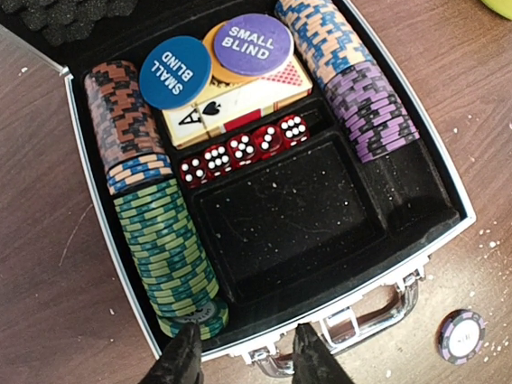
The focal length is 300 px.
**Question:** I need the handle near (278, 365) at the case near (360, 229). Do I move it left or right in the picture?
**Answer:** Right

**Question:** Regarding the picture, is the red dice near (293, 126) down or up from the case near (360, 229)?
**Answer:** Up

**Question:** is a 0.028 m opening between the fingers too small for the red dice?
**Answer:** No

**Question:** What should the robot do to move the handle near (278, 365) to where the red dice near (293, 126) is? Give the distances along the camera's left/right, up/down and forward/back. I need it in m. A rough figure will do.
**Answer:** Right: 0.01 m, up: 0.14 m, forward: 0.02 m

